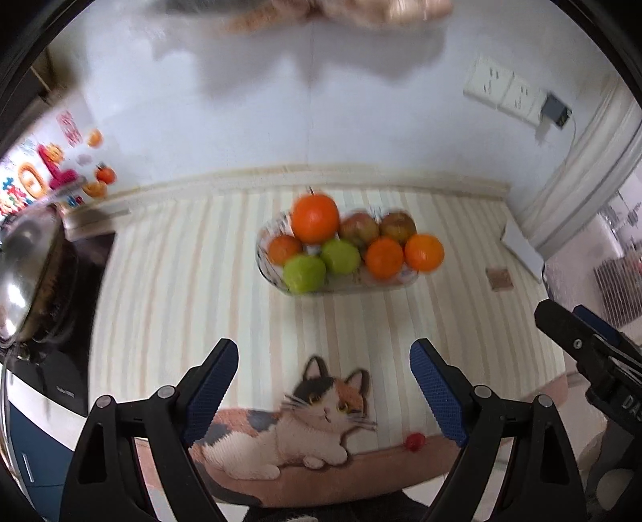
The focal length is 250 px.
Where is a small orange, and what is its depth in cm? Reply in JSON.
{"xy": [384, 256], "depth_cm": 35.2}
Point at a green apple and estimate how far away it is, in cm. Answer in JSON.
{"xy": [342, 258], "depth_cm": 35.2}
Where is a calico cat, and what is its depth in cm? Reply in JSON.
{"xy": [248, 445], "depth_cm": 26.9}
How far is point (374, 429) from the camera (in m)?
0.29
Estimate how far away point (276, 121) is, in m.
0.35
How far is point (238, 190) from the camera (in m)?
0.47
